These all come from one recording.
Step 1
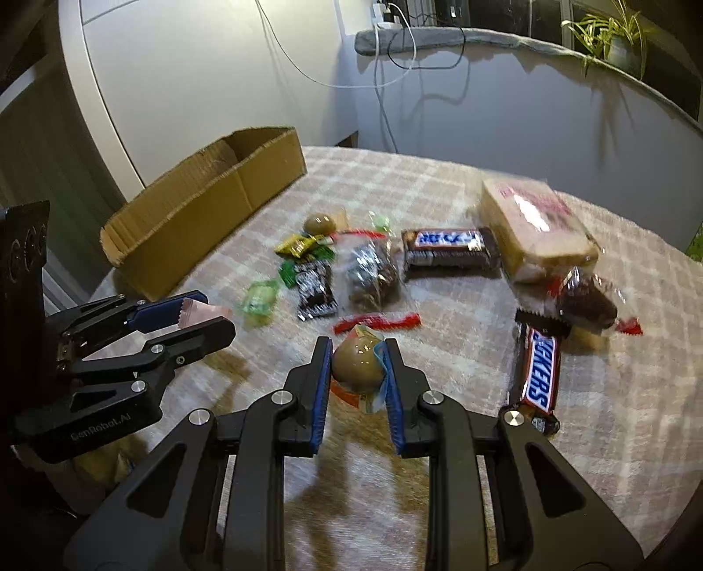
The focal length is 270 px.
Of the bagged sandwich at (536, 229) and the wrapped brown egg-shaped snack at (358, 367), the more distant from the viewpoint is the bagged sandwich.
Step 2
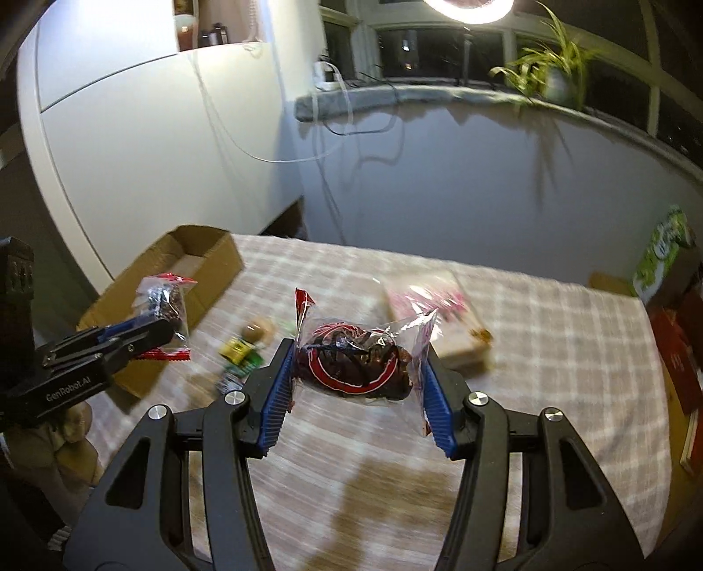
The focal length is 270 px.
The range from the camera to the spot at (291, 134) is 0.725 m.
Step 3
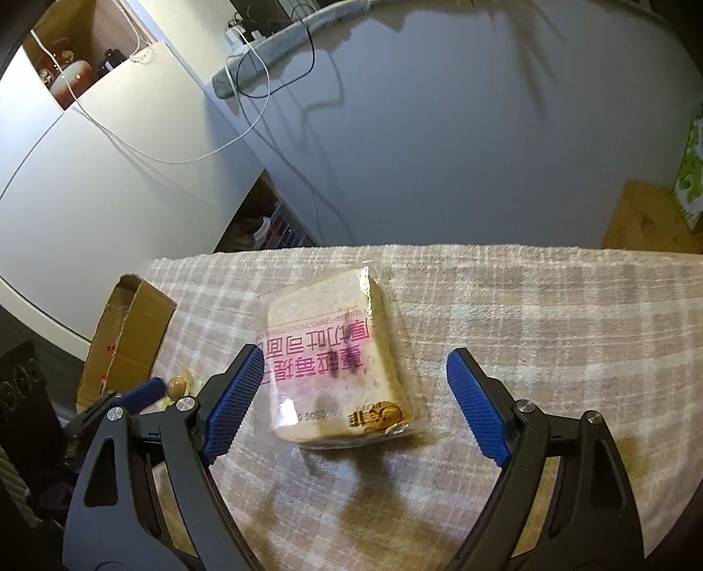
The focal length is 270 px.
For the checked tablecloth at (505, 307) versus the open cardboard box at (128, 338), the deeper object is the open cardboard box.
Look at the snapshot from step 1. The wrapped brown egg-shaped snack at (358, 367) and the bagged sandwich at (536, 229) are 0.161 m apart.
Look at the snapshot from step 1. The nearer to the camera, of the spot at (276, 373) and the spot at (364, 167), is the spot at (276, 373).
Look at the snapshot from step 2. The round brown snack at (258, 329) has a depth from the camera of 0.279 m.
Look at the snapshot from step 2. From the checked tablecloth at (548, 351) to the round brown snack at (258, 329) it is 0.312 m.
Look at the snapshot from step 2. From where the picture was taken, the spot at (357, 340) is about 0.099 m away.
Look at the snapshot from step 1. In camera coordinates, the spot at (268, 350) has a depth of 0.170 m.
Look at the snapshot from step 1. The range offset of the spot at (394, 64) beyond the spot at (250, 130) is 0.206 m.
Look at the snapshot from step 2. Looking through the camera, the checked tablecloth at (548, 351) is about 0.217 m away.
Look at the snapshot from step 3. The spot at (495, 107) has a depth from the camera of 0.382 m.
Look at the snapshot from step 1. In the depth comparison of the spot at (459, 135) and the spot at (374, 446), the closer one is the spot at (374, 446).
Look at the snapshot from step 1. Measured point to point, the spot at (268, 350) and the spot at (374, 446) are 0.092 m apart.
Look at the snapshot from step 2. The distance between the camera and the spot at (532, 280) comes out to 0.289 m.
